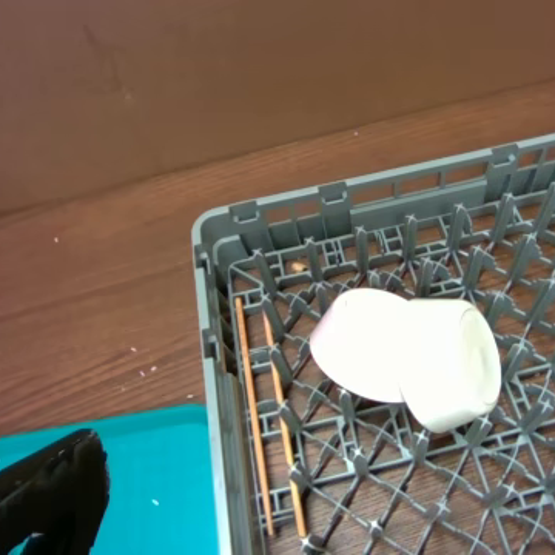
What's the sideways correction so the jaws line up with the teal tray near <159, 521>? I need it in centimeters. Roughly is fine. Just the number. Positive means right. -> -17
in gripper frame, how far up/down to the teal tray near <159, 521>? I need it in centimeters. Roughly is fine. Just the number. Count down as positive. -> 33
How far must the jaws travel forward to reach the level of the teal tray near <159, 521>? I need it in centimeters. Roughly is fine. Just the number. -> 25
